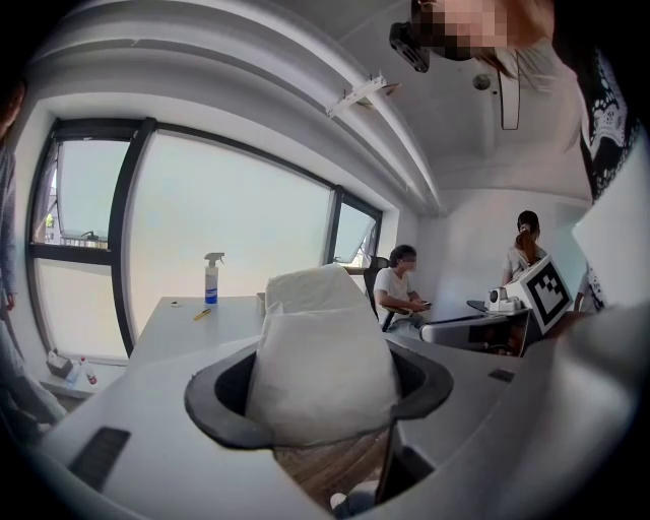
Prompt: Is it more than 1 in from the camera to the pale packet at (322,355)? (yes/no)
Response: Yes

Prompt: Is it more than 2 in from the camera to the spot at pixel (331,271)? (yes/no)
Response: Yes

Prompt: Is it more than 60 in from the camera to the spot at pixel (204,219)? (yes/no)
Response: No

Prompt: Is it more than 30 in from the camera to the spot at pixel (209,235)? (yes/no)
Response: Yes

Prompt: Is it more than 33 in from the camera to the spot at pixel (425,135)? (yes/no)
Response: Yes

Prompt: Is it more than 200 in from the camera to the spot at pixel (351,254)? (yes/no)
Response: No

